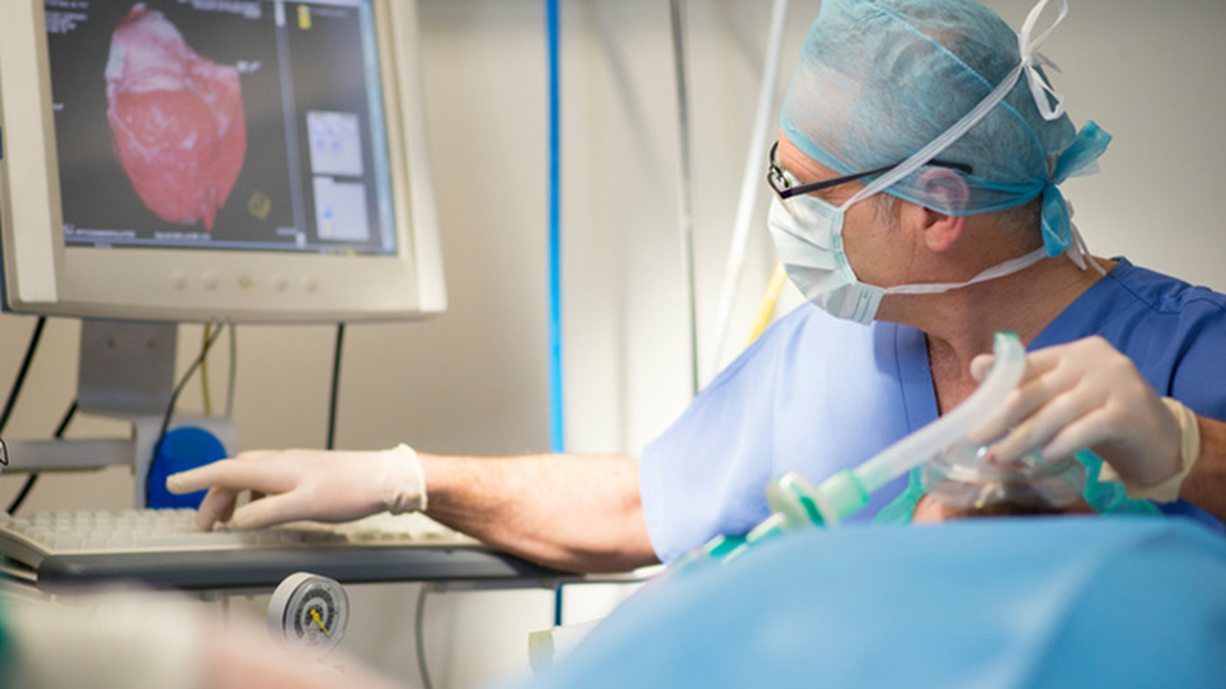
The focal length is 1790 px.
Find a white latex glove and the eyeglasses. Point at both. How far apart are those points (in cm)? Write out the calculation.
White latex glove: at (307, 486), depth ~ 145.1 cm
Eyeglasses: at (798, 190), depth ~ 139.2 cm
Difference in the image plane ~ 45.8 cm
Depth difference = 145.1 - 139.2 = 5.9 cm
Distance = sqrt(difference in the image plane**2 + depth difference**2) = sqrt(45.8**2 + 5.9**2) = 46.2 cm
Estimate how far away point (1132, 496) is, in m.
1.14
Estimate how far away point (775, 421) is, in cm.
149.5
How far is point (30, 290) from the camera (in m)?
1.47
